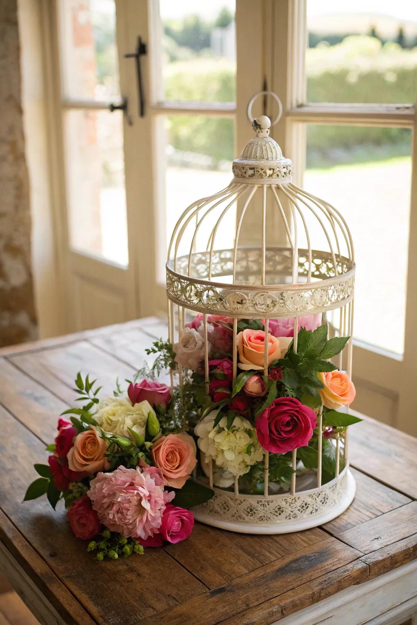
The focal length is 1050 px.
Operator: What is the true length of the floral arrangement, not its size in pixels? In meters, please. Number only.
Robot: 0.43
Operator: To pick up the white birdcage at (266,297), how wide is it across? In meters, please. Number only.
Robot: 0.22
Operator: Say the depth of the pink peony at (130,501). In meters, please. Number only.
Robot: 1.21
Operator: From end to end, how long is the white birdcage at (266,297)? In meters, please. Number only.
Robot: 0.52
Operator: dist the birdcage white base at (277,509) to the pink peony at (130,501)? In meters, please. Number only.
Robot: 0.19
Operator: How wide must the gripper open to fit around the pink peony at (130,501)? In meters, please. Number only.
Robot: 0.09
